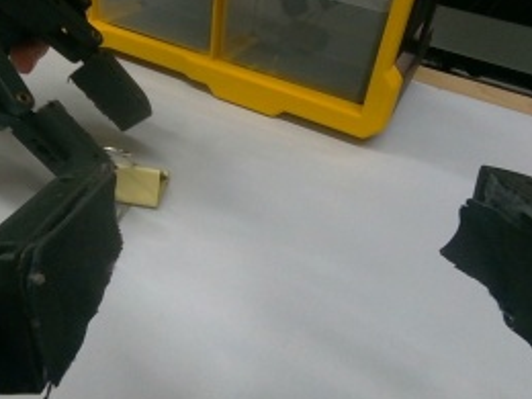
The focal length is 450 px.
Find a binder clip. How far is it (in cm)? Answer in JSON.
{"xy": [144, 185], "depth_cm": 23.0}
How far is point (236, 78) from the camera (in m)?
0.321
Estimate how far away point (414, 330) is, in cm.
19.1
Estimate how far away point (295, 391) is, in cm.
16.4
